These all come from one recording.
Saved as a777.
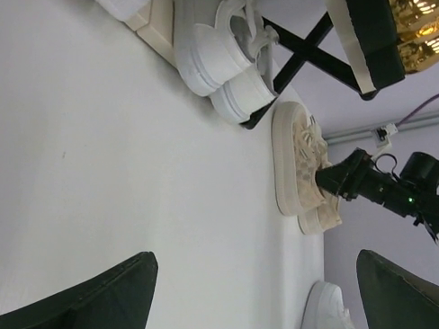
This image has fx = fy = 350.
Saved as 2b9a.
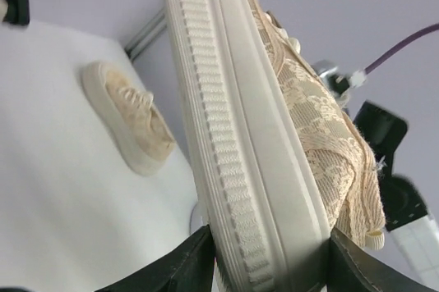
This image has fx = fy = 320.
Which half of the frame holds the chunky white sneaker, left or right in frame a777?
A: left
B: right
B
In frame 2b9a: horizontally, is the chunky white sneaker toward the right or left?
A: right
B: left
B
